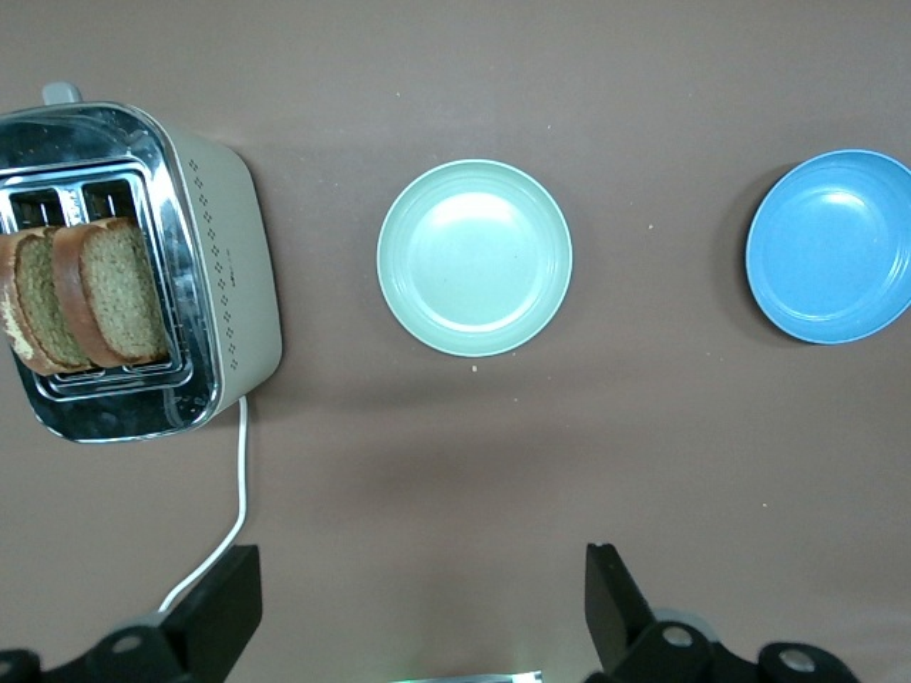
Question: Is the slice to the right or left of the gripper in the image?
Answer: left

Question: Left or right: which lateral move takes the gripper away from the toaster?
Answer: right

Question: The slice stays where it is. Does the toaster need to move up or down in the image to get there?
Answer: down

